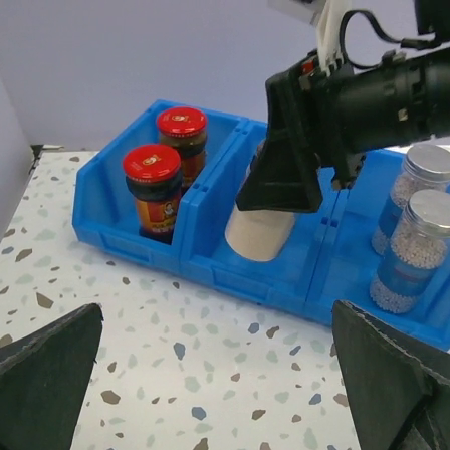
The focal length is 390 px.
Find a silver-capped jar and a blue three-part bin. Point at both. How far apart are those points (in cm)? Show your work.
Silver-capped jar: at (435, 218), depth: about 37.0 cm
Blue three-part bin: at (325, 265), depth: about 41.0 cm
Offset in the image plane: about 10.7 cm
Depth offset = 41.0 - 37.0 = 4.0 cm
Distance = sqrt(offset in the image plane^2 + depth offset^2) = sqrt(10.7^2 + 4.0^2) = 11.4 cm
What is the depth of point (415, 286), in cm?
43.0
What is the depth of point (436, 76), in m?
0.237
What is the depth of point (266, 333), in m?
0.454
